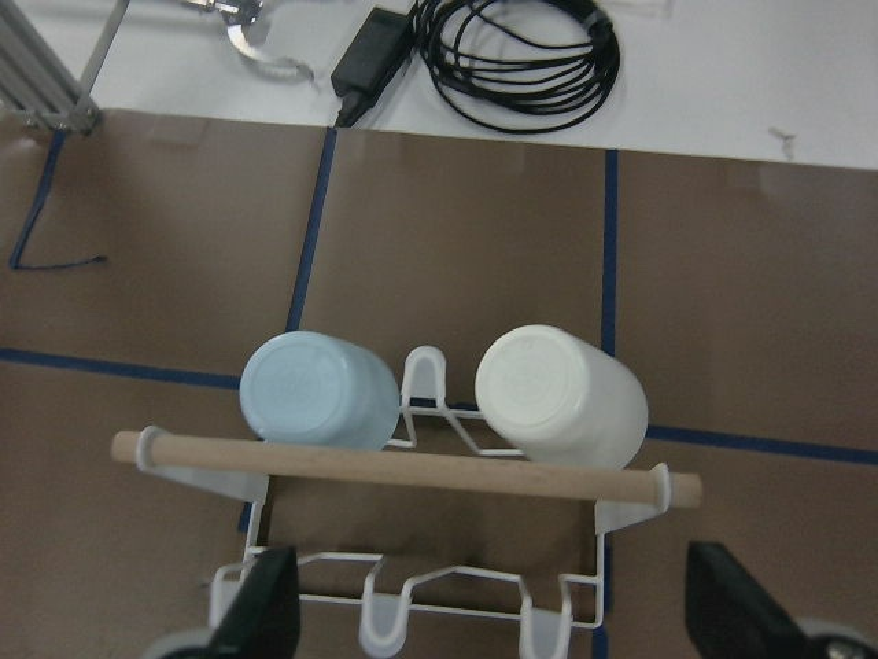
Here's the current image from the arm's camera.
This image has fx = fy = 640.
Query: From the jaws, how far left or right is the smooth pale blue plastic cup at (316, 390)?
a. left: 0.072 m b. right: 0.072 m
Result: a
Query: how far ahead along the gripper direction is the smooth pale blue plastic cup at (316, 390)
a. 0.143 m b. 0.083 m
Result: a
